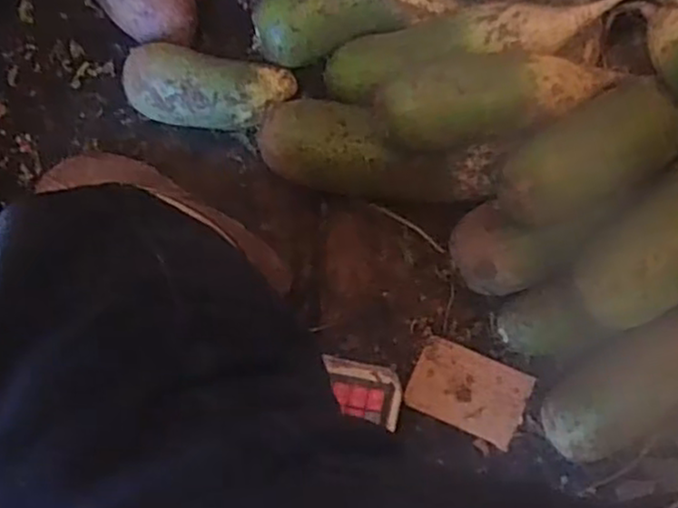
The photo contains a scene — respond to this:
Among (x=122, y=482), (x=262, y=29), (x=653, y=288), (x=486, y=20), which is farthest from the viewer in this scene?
(x=262, y=29)

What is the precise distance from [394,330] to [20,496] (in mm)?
454

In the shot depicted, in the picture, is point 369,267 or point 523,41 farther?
point 369,267

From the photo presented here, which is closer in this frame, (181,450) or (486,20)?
(181,450)

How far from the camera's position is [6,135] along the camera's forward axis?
660mm

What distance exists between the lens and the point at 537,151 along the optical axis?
466 mm

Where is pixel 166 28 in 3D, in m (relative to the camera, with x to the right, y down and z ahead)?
(-0.144, -0.188, 0.608)

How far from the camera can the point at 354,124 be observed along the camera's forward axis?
1.817 feet

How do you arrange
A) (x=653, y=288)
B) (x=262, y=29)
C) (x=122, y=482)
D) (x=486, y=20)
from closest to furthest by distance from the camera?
(x=122, y=482), (x=653, y=288), (x=486, y=20), (x=262, y=29)

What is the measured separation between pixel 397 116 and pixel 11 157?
1.221ft

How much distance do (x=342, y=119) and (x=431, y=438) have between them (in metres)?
0.27

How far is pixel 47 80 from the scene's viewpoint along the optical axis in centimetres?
66.3

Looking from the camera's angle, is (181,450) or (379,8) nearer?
(181,450)

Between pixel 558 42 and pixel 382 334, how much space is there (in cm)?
26.8

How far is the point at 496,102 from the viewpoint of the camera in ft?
1.59

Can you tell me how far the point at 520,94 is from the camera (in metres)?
0.49

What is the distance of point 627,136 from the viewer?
46.5cm

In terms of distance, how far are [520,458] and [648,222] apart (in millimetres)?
228

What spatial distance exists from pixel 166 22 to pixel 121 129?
0.11 meters

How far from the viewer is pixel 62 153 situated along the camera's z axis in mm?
648

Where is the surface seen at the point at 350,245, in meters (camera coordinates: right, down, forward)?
(0.010, -0.007, 0.620)

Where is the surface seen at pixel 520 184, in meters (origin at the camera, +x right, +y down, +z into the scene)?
(0.118, -0.045, 0.473)

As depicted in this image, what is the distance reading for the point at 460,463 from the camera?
59.2 centimetres
